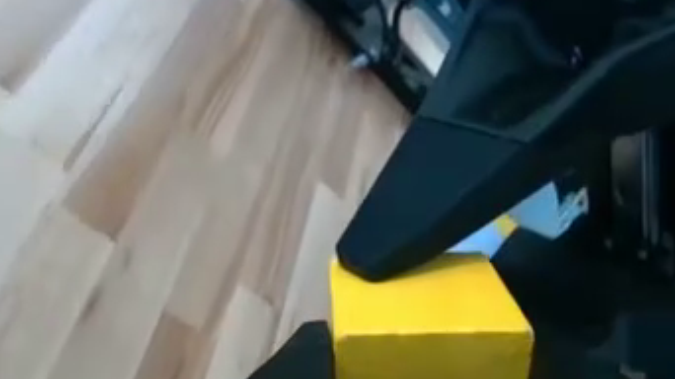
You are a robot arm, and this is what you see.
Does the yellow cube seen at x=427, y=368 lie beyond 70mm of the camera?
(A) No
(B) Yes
(B) Yes
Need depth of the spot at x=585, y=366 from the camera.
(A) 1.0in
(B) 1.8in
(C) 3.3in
(C) 3.3in
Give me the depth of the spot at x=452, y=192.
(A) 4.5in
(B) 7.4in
(A) 4.5in
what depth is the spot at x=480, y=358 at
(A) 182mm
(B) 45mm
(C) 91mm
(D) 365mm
(C) 91mm
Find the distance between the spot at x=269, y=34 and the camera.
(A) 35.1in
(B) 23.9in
(B) 23.9in
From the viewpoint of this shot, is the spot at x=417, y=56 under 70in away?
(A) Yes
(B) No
(A) Yes
